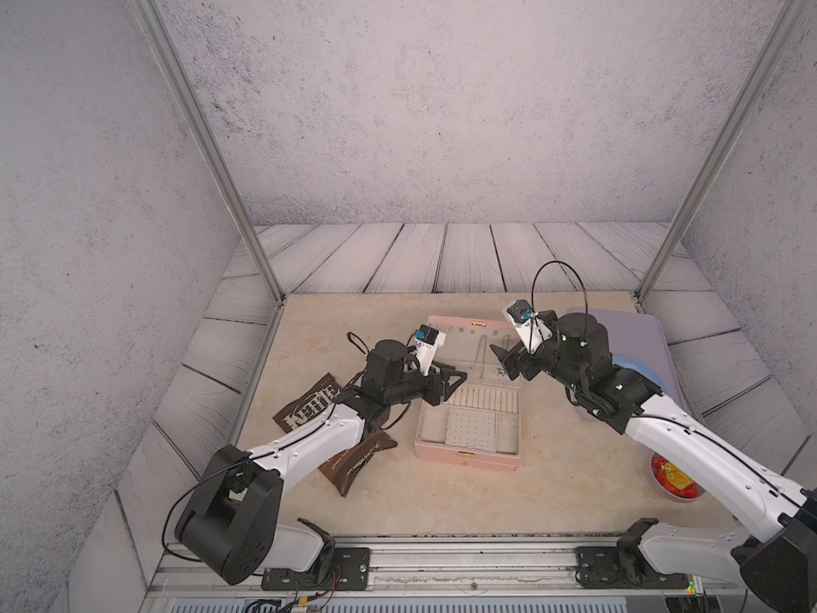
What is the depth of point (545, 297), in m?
1.242
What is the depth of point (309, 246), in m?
1.138
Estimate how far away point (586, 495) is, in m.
0.840
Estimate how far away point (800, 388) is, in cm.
73.2
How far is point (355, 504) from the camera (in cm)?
83.6
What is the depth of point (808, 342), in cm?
71.0
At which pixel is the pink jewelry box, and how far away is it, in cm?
(477, 423), 87.3 cm
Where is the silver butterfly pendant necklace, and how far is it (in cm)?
(483, 342), 87.5 cm
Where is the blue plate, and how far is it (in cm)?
(644, 371), 101.8 cm
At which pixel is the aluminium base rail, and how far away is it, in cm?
(401, 569), 75.7 cm
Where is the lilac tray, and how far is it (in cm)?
(630, 333), 112.5 cm
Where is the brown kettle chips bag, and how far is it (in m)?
(342, 471), 0.837 m
